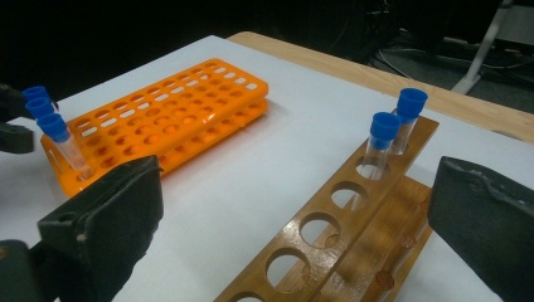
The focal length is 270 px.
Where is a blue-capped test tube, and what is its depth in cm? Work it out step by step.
Position in the image: (386, 121)
Edge pixels: (369, 177), (388, 113)
Apparent span = sqrt((388 - 369)^2 + (177 - 113)^2) = 67 px
True span: about 4.4 cm
Distance = focal length * true span / apparent span = 270 * 4.4 / 67 = 17.7 cm
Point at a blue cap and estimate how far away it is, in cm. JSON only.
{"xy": [51, 122], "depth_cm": 21.1}
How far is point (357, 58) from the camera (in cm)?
162.7
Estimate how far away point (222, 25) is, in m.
1.366
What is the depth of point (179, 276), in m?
0.228
